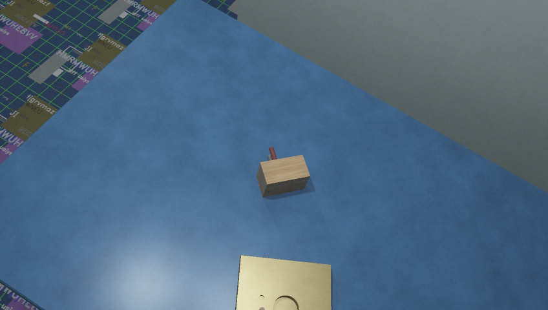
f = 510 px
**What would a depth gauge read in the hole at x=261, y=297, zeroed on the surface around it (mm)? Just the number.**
3

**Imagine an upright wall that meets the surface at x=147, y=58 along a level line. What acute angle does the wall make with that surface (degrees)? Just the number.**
90

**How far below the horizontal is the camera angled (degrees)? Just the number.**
58

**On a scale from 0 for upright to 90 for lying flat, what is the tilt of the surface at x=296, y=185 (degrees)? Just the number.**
0

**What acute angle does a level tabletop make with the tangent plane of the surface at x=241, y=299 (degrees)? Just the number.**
0

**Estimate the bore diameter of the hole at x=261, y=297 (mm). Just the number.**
8

